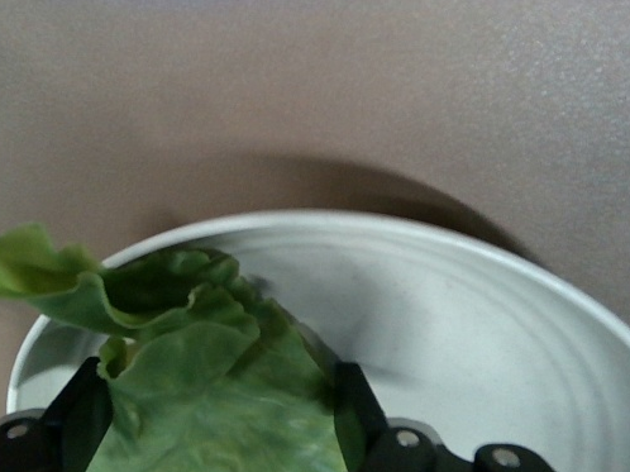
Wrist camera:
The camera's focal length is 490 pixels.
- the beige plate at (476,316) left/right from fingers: right: 7.0 centimetres
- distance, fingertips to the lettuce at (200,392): 4.0 centimetres
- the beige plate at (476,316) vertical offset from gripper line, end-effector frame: up: 3.6 centimetres
